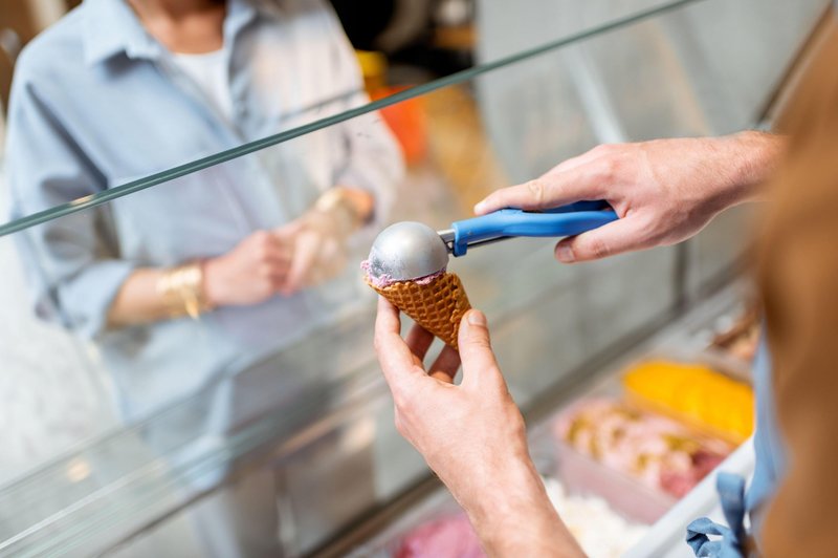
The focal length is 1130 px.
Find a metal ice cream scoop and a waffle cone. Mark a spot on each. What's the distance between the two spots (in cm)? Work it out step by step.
Metal ice cream scoop: pixel (470, 233), depth ~ 85.4 cm
Waffle cone: pixel (432, 304), depth ~ 85.5 cm
Offset in the image plane ~ 6.1 cm
Depth offset = 85.5 - 85.4 = 0.1 cm
Distance = sqrt(offset in the image plane**2 + depth offset**2) = sqrt(6.1**2 + 0.1**2) = 6.1 cm
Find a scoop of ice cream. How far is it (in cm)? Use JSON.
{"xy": [390, 280], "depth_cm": 83.7}
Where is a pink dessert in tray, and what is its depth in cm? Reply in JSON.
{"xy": [641, 445], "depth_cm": 126.3}
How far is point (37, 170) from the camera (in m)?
1.057
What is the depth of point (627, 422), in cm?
130.3
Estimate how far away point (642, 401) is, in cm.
134.2
